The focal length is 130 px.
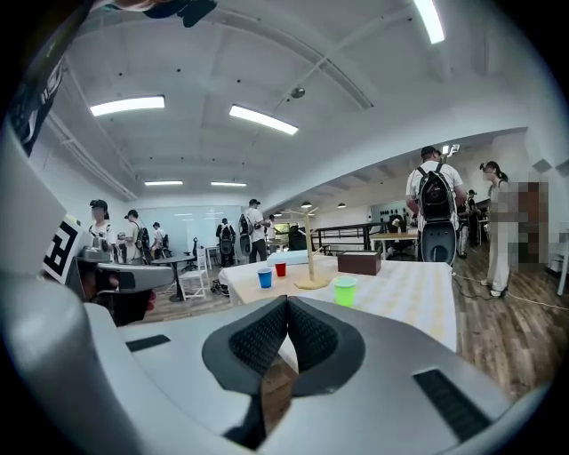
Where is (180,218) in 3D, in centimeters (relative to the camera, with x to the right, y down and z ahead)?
(-434.6, -50.2, 470.3)

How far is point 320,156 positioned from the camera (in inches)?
136.87

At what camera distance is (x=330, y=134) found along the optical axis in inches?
121.18

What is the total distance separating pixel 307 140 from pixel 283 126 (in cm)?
184.2

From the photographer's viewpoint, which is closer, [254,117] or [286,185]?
[254,117]

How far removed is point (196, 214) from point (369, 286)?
6.242m

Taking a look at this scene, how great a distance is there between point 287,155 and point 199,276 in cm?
458.2

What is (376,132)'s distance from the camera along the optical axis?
2.183 metres

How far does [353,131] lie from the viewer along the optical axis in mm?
2580

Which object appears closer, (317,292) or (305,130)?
(317,292)

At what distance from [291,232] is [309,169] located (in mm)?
2104

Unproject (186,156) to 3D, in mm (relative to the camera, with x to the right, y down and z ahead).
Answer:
(-3621, -2664, 3840)

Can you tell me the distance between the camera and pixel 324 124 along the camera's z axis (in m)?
3.117

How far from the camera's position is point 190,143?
329.3 centimetres

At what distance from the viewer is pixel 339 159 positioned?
3.045m

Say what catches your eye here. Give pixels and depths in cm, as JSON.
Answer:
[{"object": "green cup", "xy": [343, 289], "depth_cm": 38.7}]

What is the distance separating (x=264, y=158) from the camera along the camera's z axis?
4791mm

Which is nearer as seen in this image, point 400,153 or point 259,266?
point 259,266
